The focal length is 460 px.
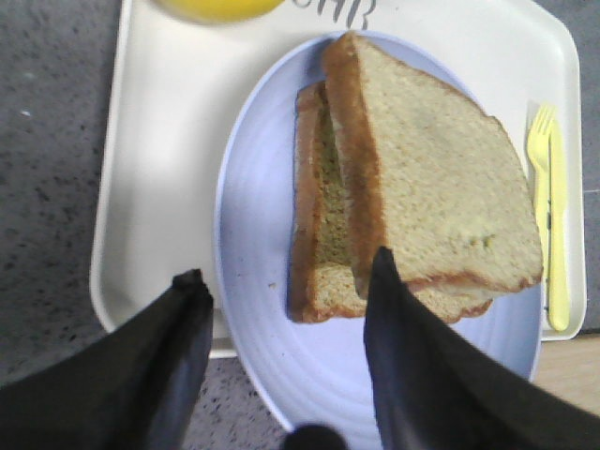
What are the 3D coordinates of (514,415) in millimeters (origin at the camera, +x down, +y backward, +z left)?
(30, -65, -30)

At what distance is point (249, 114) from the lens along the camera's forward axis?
0.21 m

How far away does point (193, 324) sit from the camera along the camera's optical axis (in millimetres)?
104

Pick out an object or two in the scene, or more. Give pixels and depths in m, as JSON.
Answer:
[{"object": "tray", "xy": [159, 188], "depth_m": 0.208}]

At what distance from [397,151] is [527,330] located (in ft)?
0.55

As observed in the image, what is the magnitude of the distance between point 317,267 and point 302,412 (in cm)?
6.5

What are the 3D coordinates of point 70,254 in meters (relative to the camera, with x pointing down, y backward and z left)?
(0.020, -0.186, 0.093)

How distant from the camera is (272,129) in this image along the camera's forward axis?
229 millimetres

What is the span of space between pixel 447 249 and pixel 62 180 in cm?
16.2

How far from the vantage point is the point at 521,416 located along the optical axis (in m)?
0.07

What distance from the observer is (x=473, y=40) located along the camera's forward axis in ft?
1.15

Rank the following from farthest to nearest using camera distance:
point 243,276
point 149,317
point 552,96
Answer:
point 552,96 > point 243,276 > point 149,317

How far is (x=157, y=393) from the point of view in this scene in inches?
3.27

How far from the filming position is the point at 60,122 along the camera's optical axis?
189mm

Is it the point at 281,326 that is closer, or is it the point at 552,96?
the point at 281,326

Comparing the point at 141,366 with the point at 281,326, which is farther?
the point at 281,326

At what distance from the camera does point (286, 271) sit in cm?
22.3

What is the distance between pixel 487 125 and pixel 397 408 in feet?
0.65
